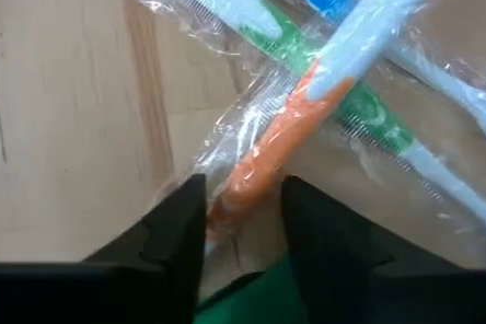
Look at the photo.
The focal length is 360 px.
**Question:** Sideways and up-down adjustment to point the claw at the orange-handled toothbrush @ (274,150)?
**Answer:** right: 0.5 centimeters, up: 2.0 centimeters

